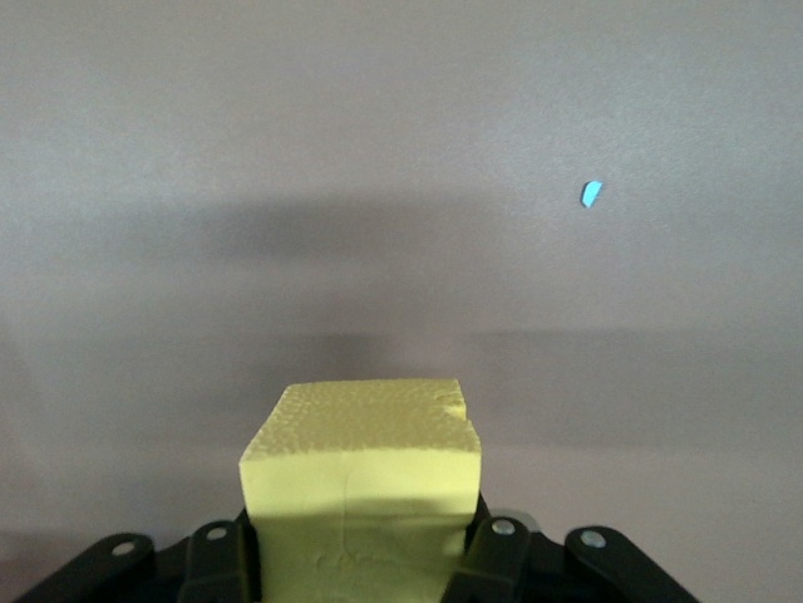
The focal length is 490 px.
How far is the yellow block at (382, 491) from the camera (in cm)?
11.9
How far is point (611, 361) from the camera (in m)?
0.251
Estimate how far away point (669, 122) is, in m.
0.223
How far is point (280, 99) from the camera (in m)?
0.240
